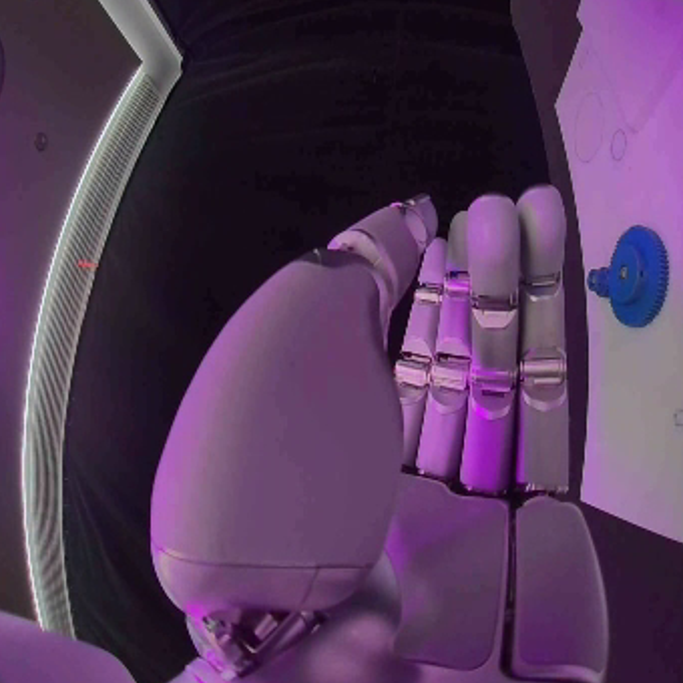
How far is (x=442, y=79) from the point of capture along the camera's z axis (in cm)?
74.1

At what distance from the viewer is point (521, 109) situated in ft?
2.13

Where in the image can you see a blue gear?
(633,274)

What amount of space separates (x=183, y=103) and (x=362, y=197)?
4.177 ft

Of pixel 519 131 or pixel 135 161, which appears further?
pixel 135 161

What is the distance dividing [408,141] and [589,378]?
0.76 m

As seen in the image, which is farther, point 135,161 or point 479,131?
point 135,161

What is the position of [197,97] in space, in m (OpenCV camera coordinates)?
(-0.806, -1.029, 1.122)

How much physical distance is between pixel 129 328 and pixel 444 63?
1516 mm

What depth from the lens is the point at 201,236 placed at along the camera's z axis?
0.91m

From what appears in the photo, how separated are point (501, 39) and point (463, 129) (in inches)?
20.47

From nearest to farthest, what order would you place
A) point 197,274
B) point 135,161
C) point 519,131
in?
point 519,131, point 197,274, point 135,161

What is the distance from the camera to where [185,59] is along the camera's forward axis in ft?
4.18

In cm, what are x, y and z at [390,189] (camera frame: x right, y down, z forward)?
(13.9, -35.0, 72.4)

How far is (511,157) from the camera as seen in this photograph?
64.0 cm

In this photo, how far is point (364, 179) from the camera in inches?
29.64

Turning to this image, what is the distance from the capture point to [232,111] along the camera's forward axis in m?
1.00

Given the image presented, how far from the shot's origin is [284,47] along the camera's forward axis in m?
0.99
